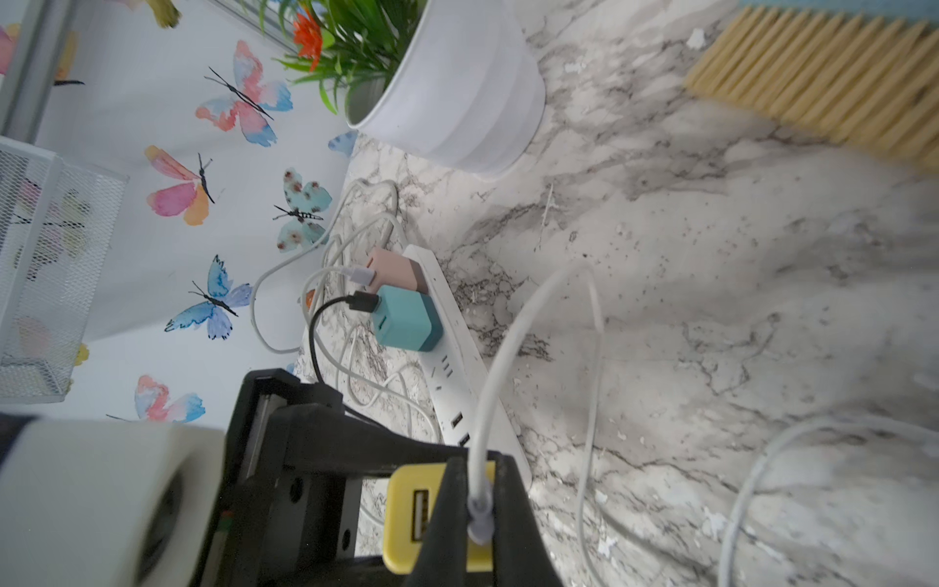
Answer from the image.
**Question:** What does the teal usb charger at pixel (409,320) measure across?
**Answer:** 53 mm

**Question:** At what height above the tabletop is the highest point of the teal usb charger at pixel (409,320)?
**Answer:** 71 mm

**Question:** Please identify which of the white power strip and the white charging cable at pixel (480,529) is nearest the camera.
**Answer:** The white charging cable

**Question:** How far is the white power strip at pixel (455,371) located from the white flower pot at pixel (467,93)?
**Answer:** 172 mm

